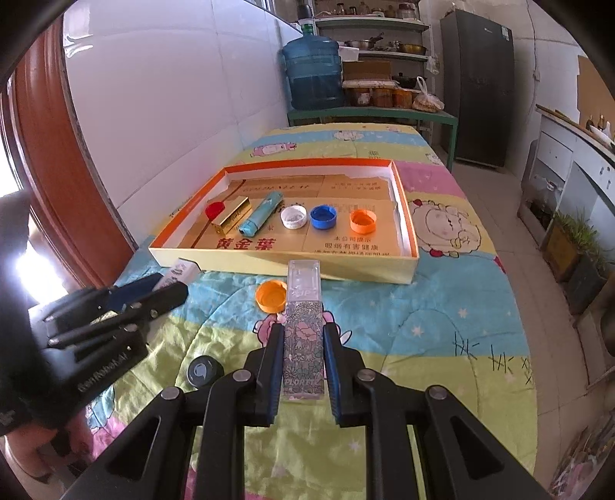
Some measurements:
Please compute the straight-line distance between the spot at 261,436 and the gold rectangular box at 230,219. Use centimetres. Around 25.1 centimeters, point to point.
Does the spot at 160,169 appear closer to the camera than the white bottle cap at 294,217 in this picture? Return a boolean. False
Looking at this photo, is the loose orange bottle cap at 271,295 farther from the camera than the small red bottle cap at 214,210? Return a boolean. False
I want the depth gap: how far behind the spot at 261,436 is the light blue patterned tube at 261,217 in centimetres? About 15.5 centimeters.
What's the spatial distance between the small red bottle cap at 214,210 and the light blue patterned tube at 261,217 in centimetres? Around 8.3 centimeters.
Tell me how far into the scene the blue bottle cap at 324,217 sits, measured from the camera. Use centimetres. 27.7 centimeters or so.
